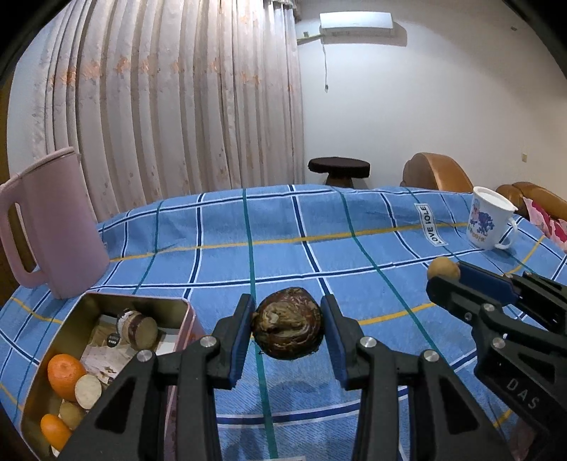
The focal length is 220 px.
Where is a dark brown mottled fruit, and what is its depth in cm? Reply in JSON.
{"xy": [288, 319], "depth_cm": 9.8}
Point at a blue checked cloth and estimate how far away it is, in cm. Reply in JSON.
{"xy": [361, 247], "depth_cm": 29.9}
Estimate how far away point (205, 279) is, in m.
0.252
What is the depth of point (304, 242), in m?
0.313
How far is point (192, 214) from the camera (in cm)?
32.5
